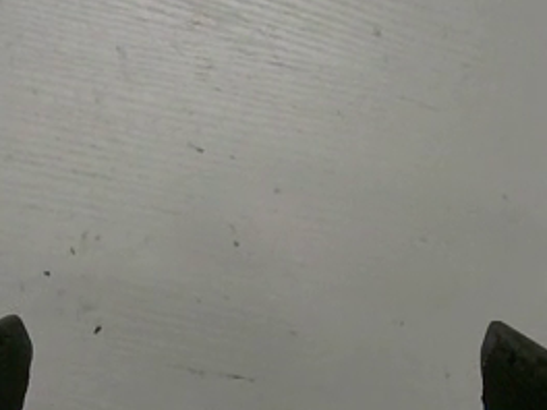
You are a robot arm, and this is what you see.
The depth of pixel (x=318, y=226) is 347 mm.
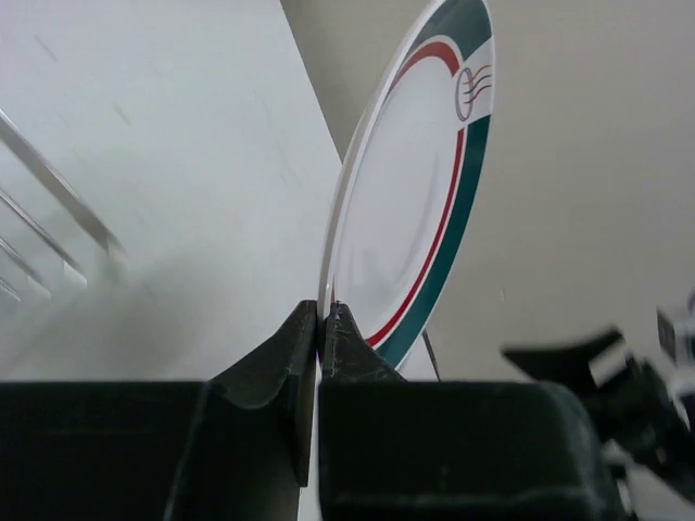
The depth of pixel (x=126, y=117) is 371 mm.
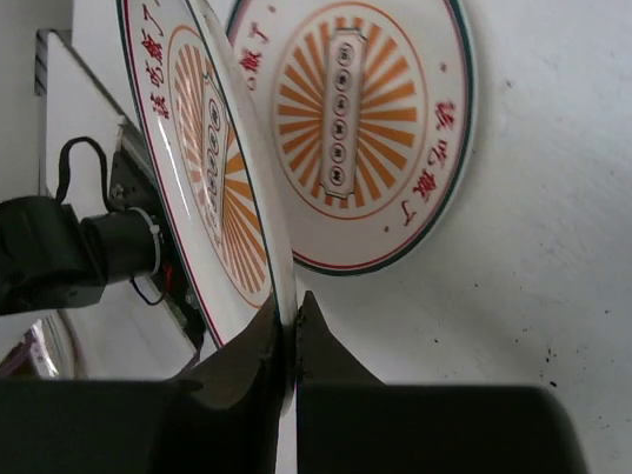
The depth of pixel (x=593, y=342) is 184 mm.
